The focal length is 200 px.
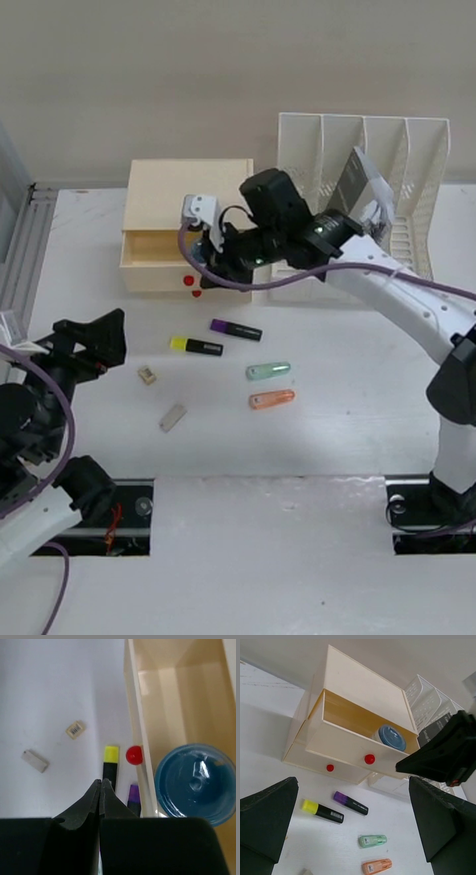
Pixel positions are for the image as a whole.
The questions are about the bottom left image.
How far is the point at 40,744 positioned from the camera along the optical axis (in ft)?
1.284

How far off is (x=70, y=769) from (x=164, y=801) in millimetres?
268

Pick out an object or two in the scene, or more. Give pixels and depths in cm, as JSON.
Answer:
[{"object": "blue round tub", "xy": [197, 784], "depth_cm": 14.7}]

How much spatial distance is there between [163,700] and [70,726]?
21.3 cm

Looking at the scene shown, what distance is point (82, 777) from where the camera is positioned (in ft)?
1.252

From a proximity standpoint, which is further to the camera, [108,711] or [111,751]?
[108,711]

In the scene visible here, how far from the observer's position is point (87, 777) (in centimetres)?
38.2

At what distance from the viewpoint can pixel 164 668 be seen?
0.787ft

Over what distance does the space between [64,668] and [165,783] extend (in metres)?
0.377

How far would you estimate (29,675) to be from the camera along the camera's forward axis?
0.417 m

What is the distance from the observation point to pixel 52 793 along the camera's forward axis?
37.6cm

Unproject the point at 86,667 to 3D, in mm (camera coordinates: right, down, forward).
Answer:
(-68, -196, 422)

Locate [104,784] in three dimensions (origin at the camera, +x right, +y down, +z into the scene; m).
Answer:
(-0.009, 0.018, 0.130)

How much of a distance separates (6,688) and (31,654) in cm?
9.7

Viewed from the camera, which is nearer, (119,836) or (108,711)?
(119,836)

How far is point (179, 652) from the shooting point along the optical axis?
0.216 m

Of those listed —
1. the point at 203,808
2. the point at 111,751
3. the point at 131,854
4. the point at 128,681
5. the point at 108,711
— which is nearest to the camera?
the point at 131,854

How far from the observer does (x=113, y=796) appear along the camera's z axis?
0.108m
